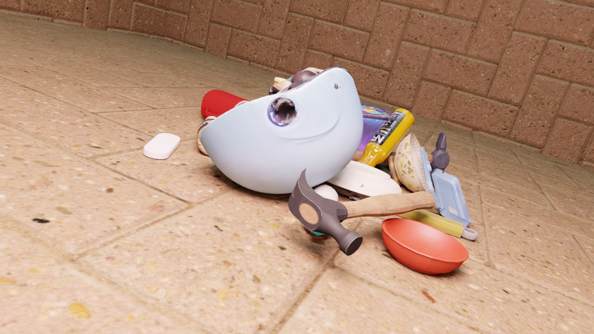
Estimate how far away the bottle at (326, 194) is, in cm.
62.2
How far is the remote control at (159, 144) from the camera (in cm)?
77.5
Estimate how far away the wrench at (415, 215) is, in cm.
77.4
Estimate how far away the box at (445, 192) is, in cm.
87.2
